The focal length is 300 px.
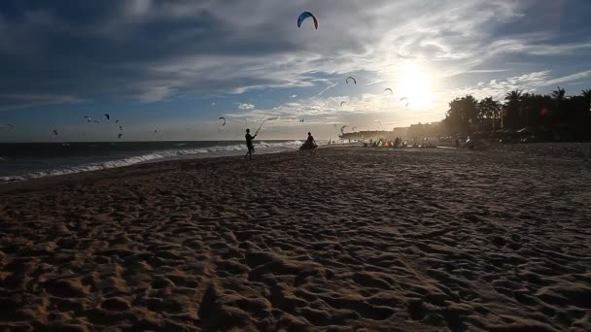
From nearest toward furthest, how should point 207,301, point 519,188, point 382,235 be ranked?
point 207,301 → point 382,235 → point 519,188

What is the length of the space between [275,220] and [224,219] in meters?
1.27

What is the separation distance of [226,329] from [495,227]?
236 inches

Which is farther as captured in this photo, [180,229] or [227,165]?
[227,165]

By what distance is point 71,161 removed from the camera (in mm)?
33562

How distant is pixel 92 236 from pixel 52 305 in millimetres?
2817

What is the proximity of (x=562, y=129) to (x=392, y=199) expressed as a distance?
56.7 m

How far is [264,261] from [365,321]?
2059 millimetres

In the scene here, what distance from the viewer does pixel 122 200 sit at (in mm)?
9812

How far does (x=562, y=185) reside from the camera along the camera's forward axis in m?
11.3

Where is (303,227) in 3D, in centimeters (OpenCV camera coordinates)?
(18, 136, 662)

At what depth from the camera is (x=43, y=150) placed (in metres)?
70.2

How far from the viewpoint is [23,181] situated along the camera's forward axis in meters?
16.7

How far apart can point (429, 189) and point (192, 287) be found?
29.7ft

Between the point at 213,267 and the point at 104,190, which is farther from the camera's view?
the point at 104,190

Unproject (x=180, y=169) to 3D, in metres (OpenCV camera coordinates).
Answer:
(-7.55, 0.22, 19.67)

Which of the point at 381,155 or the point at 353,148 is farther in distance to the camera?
the point at 353,148

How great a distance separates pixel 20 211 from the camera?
28.2ft

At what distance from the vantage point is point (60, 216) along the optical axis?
7840 mm

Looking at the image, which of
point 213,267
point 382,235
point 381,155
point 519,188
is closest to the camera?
point 213,267

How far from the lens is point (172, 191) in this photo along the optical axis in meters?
11.2

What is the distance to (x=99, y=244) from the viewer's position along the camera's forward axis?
5746mm

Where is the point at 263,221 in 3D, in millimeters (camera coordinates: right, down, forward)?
(-747, 1322, 7102)
